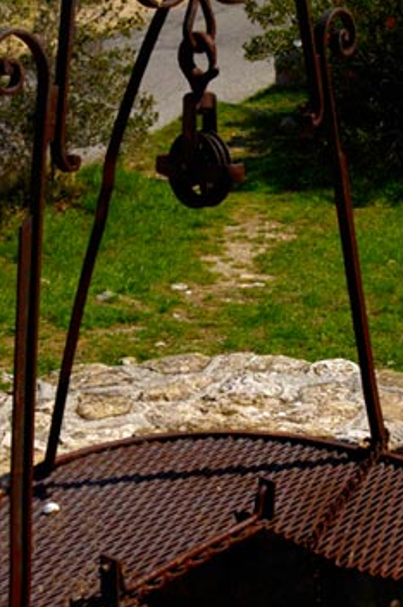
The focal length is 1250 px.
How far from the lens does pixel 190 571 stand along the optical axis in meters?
3.31

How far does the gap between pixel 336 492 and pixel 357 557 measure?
1.05 ft

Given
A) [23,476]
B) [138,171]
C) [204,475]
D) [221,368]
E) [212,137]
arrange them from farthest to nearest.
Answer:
[138,171] → [221,368] → [204,475] → [212,137] → [23,476]

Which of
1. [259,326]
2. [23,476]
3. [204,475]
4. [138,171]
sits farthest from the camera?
[138,171]

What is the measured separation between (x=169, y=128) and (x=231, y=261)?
3122mm

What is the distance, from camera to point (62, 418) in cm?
387

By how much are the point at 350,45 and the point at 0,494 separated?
160cm

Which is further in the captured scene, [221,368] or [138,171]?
[138,171]

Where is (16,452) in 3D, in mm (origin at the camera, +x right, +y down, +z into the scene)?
(-393, 316, 2644)

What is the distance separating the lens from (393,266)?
20.9 feet

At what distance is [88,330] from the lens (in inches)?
217

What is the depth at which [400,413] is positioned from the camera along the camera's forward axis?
409 cm

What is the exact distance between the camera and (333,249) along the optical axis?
673 cm

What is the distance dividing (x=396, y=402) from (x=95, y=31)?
13.7 ft

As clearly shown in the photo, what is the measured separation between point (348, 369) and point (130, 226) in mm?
2924

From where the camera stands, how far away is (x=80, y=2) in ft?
27.1

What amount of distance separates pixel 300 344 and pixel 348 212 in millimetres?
1992

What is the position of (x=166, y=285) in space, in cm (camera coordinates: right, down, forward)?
(-17, -9, 617)

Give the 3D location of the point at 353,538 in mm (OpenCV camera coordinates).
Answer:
(409, 631, 3360)

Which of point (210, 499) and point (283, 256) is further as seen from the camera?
point (283, 256)

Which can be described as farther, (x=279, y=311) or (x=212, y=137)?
(x=279, y=311)

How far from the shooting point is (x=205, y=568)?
11.2 ft

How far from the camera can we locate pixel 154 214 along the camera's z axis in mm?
7348
